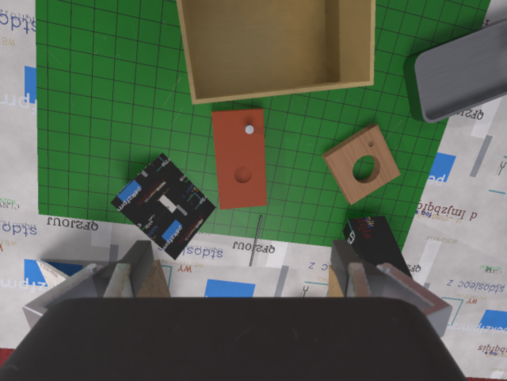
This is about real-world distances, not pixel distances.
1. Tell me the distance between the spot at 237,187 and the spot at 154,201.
9.0 cm
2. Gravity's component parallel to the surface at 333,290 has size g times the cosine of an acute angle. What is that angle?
0°
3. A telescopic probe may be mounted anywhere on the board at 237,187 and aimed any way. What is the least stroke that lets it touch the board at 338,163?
6.8 cm
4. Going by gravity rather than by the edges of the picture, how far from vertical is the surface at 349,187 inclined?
90°
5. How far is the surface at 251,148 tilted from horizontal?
0°
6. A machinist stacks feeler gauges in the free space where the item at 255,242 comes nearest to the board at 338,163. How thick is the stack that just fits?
9.7 cm
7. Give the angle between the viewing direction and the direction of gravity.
19°
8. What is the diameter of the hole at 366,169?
3.4 cm
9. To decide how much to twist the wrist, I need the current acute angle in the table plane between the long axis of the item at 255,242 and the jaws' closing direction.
79°
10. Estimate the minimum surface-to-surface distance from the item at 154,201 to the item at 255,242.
5.3 cm
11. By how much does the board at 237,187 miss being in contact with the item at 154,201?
0.4 cm
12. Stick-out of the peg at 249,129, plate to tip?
1.2 cm
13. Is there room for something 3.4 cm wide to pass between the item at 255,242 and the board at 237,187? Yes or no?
no
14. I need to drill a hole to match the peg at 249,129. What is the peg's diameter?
0.9 cm
